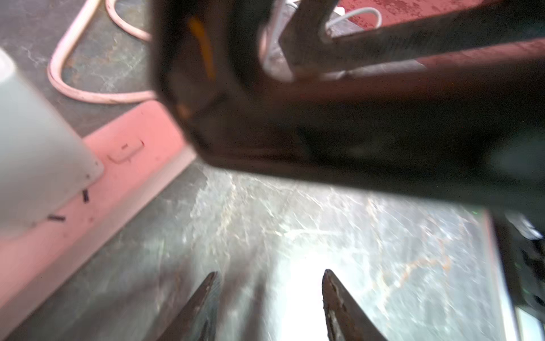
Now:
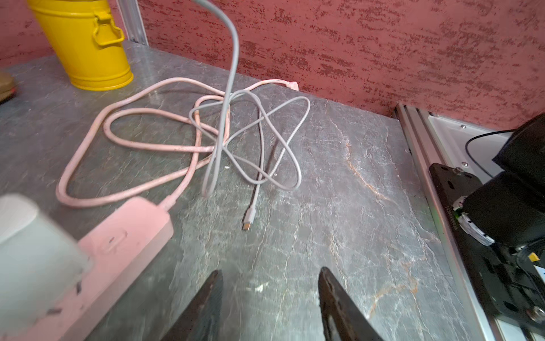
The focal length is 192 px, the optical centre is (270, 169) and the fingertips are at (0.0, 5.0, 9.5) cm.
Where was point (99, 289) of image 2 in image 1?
[112, 201]
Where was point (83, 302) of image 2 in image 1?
[92, 213]
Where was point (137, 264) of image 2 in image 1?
[156, 183]
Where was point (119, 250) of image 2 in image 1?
[134, 161]
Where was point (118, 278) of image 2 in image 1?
[135, 191]
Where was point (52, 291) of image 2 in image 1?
[51, 193]
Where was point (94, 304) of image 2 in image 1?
[106, 218]
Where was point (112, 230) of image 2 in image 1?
[125, 135]
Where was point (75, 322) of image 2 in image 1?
[83, 234]
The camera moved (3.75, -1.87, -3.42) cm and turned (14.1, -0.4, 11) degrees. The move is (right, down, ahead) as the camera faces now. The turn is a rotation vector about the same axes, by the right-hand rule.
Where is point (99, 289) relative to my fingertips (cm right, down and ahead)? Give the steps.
In image 1: (112, 201)
Lens distortion: small
Without the rotation = (112, 201) rotated by (-14.1, 0.4, -11) degrees = (114, 286)
Disparity in x = 114 − 99 = 15 px
Pixels from centre = 114 − 270 = -156 px
Depth = (focal length × move right − pixels from centre × move ahead) ÷ disparity = (192 × 3.75 − (-156) × (-3.42)) ÷ 15 = (720 − 533.52) ÷ 15 = 186.48 ÷ 15 = 12.4 cm
Right of the camera ≈ -11.1 cm
Down from the camera ≈ 7.3 cm
From the fingertips = (right, down, depth) − fingertips = (-11.1, 7.3, 12.4) − (0.0, 5.0, 9.5) = (-11.1, 2.3, 2.9) cm
Between the fingers? no
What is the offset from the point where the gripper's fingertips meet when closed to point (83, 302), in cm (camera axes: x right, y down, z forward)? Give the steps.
In image 1: (92, 213)
Lens distortion: small
Without the rotation = (92, 213) rotated by (-14.1, 0.4, -11) degrees = (91, 305)
Disparity in x = 91 − 83 = 8 px, too small to triangulate
Depth ≈ 12.5 cm
Right of the camera ≈ -12.2 cm
Down from the camera ≈ 8.2 cm
From the fingertips = (right, down, depth) − fingertips = (-12.2, 8.2, 12.5) − (0.0, 5.0, 9.5) = (-12.2, 3.2, 3.0) cm
Between the fingers? no
